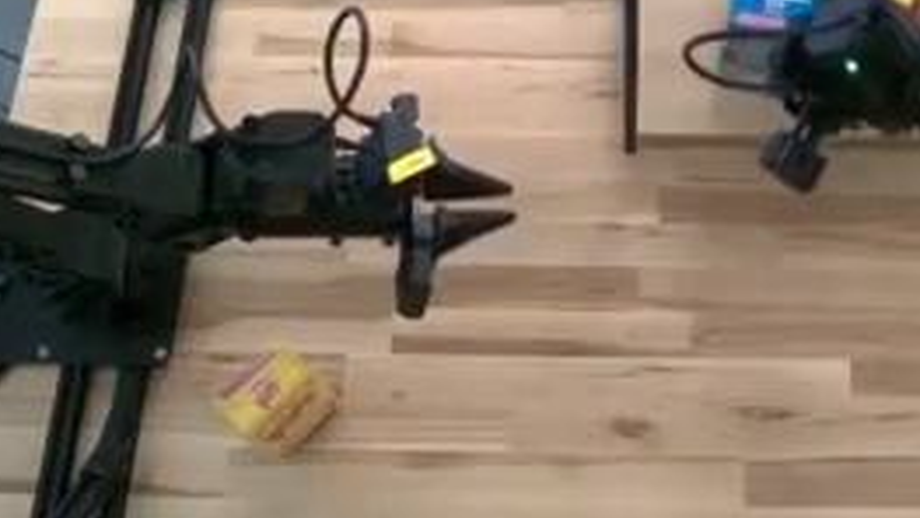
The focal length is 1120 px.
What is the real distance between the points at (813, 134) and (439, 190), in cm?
31.2
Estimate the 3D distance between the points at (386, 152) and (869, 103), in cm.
37.2
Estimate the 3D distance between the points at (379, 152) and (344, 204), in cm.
5.1
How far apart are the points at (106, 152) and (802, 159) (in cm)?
53.0
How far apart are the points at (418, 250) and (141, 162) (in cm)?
20.8
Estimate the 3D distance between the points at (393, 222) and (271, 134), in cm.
13.0
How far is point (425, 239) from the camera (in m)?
0.85
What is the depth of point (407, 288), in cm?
82.3
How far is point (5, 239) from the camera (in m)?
0.84
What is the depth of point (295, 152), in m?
0.78
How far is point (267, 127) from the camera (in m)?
0.78
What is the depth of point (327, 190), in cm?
84.9
